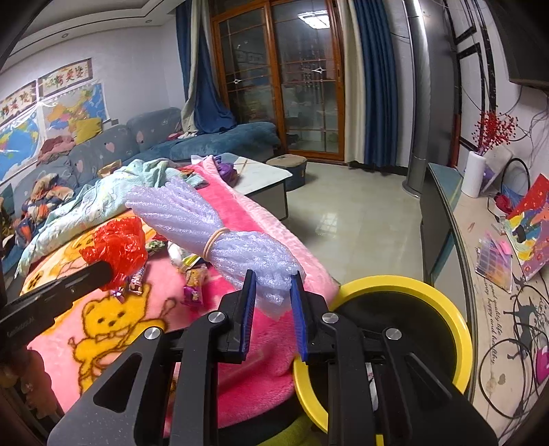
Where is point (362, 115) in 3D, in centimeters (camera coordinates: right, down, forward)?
(82.5, -101.6, 163.3)

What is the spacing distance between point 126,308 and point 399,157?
7.479ft

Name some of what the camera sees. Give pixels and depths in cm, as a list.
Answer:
- yellow bin [429, 292]: 26.6 cm

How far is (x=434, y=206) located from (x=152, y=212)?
1.09 metres

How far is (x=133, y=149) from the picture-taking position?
7.291ft

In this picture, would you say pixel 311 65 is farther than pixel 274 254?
Yes

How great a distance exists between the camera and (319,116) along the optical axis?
220.2cm

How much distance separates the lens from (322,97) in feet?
6.73

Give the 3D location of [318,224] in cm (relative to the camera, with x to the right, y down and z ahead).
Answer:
(29.9, -0.7, 135.1)

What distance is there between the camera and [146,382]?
0.137ft

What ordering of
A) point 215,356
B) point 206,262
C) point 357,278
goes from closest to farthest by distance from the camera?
point 215,356
point 206,262
point 357,278

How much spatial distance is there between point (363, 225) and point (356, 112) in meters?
1.16

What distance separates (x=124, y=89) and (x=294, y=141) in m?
2.70

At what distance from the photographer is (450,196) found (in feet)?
2.13

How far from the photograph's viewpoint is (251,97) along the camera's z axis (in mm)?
2414

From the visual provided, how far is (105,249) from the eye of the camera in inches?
5.05

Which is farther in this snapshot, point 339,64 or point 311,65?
point 311,65

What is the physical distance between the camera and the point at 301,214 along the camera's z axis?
4.814 feet
